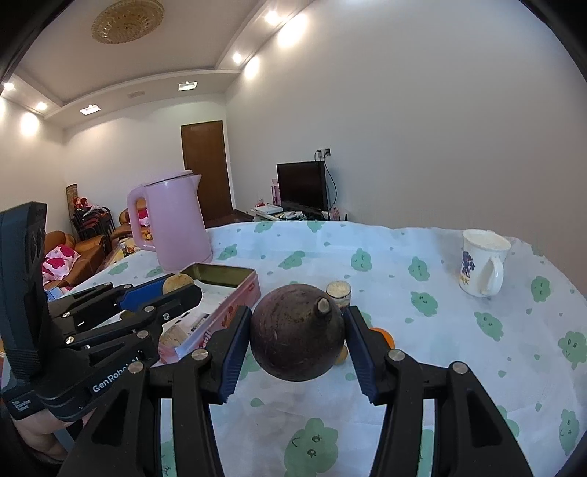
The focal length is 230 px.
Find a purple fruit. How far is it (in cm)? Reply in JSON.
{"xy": [296, 325], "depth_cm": 9.2}
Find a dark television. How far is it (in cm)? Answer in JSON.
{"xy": [302, 181], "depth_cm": 205.4}
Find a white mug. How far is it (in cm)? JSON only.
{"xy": [486, 249], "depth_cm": 25.8}
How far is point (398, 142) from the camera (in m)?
1.248
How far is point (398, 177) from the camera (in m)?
1.349
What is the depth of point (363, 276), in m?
0.405
